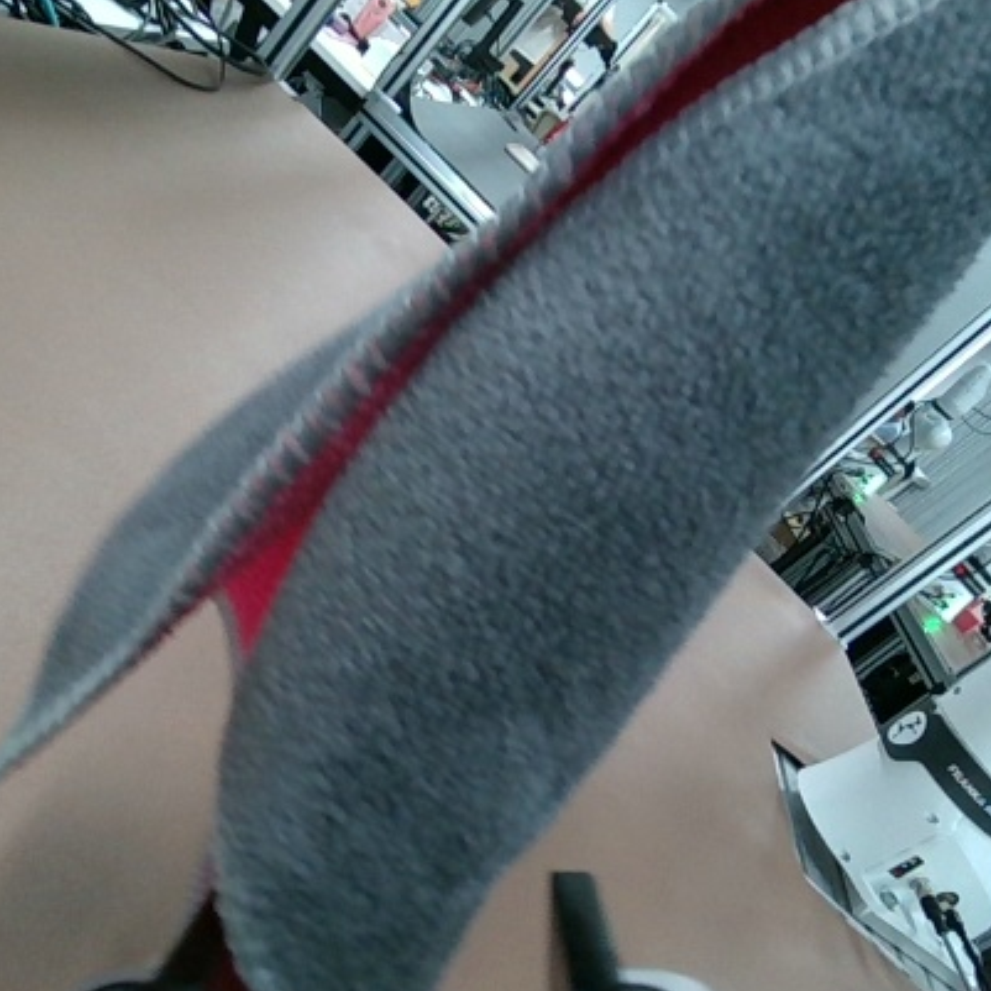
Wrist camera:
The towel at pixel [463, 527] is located 8.4 cm from the end effector's fingertips.
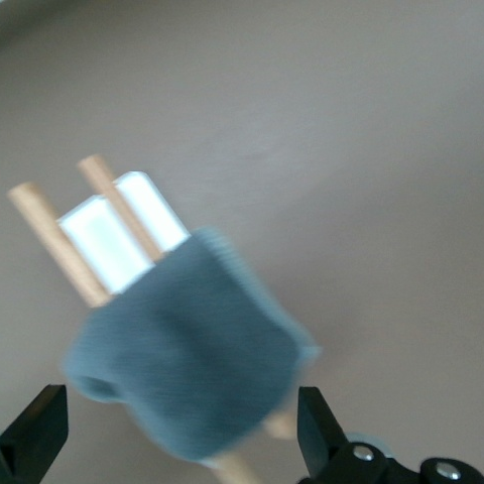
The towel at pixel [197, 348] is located 2.2 cm from the end effector's fingertips.
